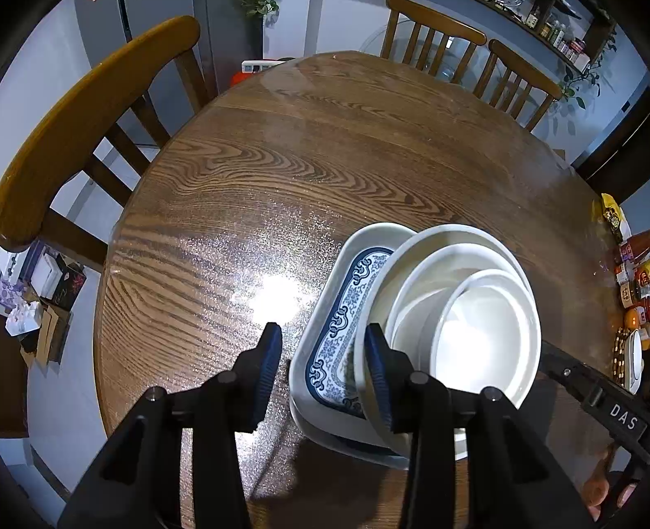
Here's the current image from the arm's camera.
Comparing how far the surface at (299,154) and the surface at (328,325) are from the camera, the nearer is the surface at (328,325).
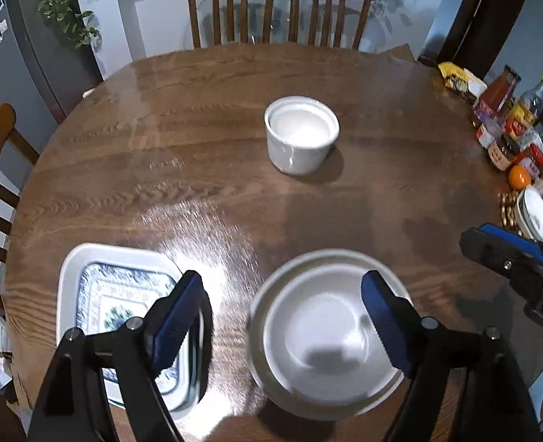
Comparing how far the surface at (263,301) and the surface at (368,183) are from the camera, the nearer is the surface at (263,301).
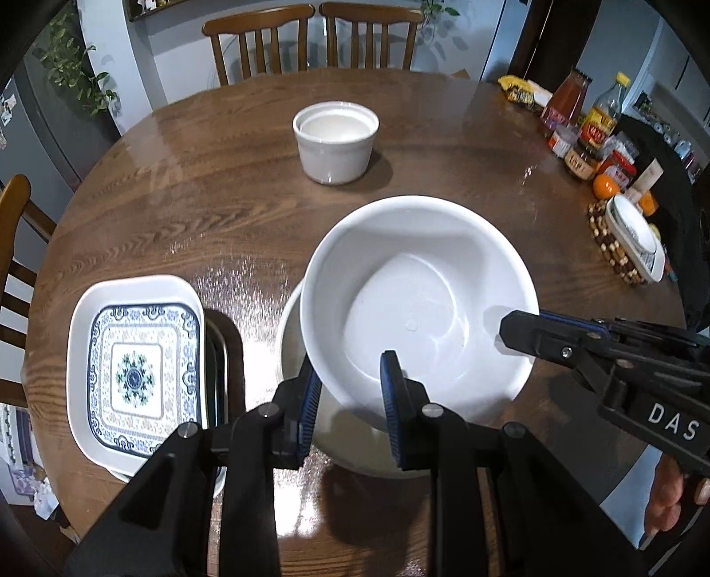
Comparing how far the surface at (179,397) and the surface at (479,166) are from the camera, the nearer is the surface at (179,397).
